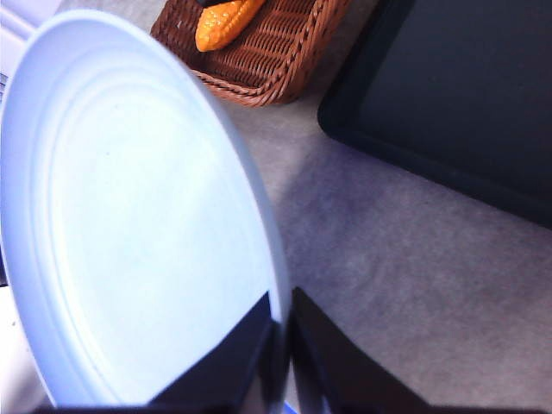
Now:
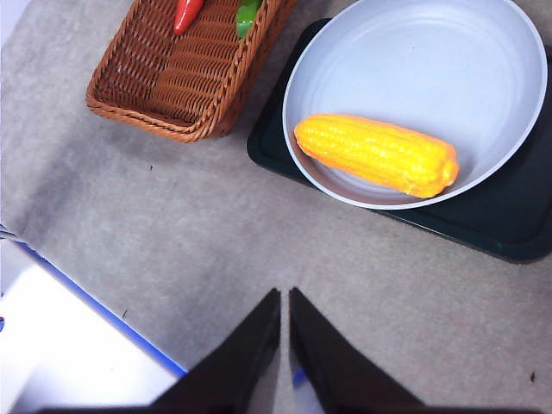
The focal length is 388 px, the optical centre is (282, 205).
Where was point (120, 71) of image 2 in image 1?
[179, 27]
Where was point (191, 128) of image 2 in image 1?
[259, 91]
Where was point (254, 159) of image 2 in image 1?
[324, 130]
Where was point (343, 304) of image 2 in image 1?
[427, 305]
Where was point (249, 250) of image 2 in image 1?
[314, 232]
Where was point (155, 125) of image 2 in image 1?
[218, 86]
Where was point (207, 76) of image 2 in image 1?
[275, 34]
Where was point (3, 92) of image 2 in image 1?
hidden
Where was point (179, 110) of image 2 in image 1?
[241, 73]
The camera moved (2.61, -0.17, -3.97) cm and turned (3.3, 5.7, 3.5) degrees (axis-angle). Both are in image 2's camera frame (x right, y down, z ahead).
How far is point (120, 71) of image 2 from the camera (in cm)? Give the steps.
Same point in image 1: (179, 27)
Lens distortion: small
With the camera's turn undone = (179, 27) rotated by (-3.3, -5.7, -3.5) degrees = (129, 56)
Shift in y = 56 − 71 = -15 px
Pixels from centre = 56 − 205 = -149 px
Depth = (focal length × move down − pixels from centre × move ahead) / shift = (388 × (-0.17) − (-149) × (-3.97)) / (-15) = (-65.96 − 591.53) / (-15) = -657.49 / (-15) = 43.8 cm
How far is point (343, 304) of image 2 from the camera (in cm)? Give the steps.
Same point in image 1: (427, 305)
Lens distortion: small
With the camera's turn undone = (427, 305) rotated by (-3.3, -5.7, -3.5) degrees = (393, 318)
Shift in x = 393 − 343 = 50 px
Pixels from centre = 393 − 282 = 111 px
Depth = (focal length × move right − pixels from centre × move ahead) / shift = (388 × 2.61 − 111 × (-3.97)) / 50 = (1012.68 − (-440.67)) / 50 = 1453.35 / 50 = 29.1 cm
